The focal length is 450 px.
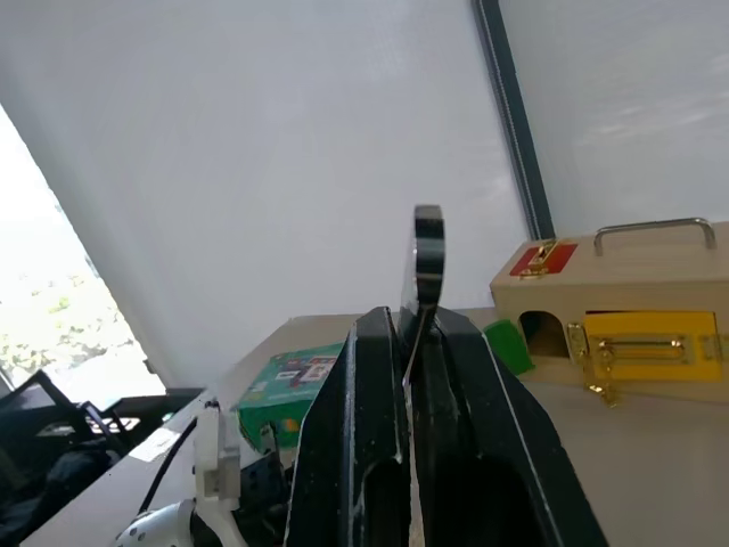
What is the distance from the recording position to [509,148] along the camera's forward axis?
779 millimetres

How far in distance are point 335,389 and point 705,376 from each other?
465 mm

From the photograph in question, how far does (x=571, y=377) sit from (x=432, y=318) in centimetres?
48.1

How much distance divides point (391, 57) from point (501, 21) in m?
0.19

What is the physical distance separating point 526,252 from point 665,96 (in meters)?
0.35

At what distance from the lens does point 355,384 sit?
0.221ft

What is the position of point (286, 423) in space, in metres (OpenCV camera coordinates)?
(-0.086, 0.179, 0.539)

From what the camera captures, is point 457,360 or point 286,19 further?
point 286,19

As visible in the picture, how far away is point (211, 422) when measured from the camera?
31.7cm

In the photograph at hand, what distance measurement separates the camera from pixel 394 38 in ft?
2.58

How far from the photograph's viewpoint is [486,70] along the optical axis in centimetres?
74.8

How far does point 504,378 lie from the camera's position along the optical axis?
0.228 feet

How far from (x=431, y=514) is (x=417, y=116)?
83.0 cm

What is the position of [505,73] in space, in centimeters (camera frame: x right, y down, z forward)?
(24.1, -32.9, 73.6)

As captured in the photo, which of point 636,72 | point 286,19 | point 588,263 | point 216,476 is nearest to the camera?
point 216,476

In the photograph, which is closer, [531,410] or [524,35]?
[531,410]

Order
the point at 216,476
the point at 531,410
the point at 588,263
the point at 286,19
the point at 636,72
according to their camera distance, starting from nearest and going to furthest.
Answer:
the point at 531,410 < the point at 216,476 < the point at 588,263 < the point at 636,72 < the point at 286,19

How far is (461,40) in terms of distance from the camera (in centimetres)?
74.3

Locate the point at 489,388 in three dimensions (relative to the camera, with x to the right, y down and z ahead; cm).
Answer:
(1.9, 1.7, 6.7)

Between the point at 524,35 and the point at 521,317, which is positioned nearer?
the point at 521,317

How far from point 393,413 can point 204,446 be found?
0.29 m

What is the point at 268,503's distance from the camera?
0.33 m

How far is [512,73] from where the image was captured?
737 millimetres
